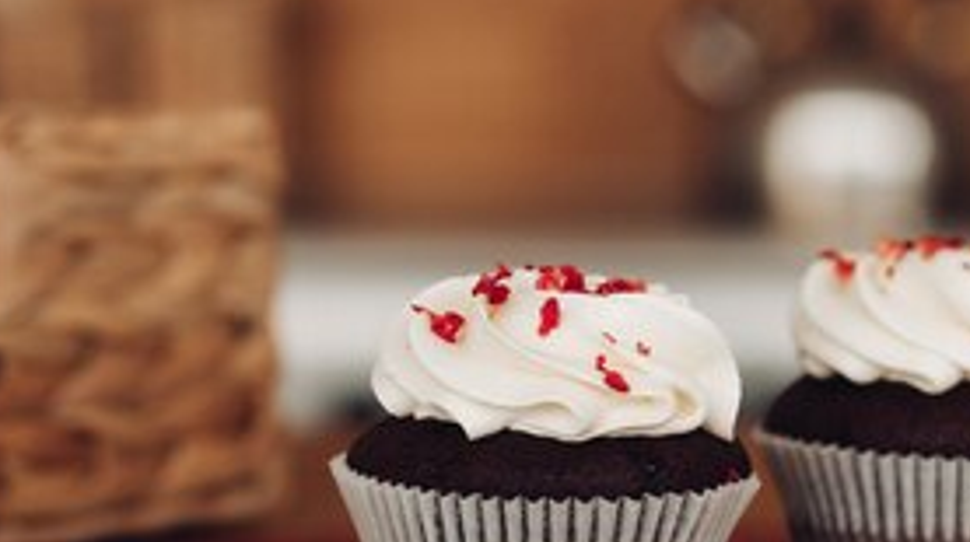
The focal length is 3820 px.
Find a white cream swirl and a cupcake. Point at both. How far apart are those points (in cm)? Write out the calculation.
White cream swirl: at (558, 358), depth ~ 66.3 cm
Cupcake: at (548, 477), depth ~ 66.0 cm
Gap across the image ~ 2.1 cm
Depth gap = 66.3 - 66.0 = 0.3 cm
Total distance = sqrt(gap across the image**2 + depth gap**2) = sqrt(2.1**2 + 0.3**2) = 2.1 cm
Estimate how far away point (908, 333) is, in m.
0.713
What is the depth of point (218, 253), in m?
0.813
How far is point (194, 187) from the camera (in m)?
0.808
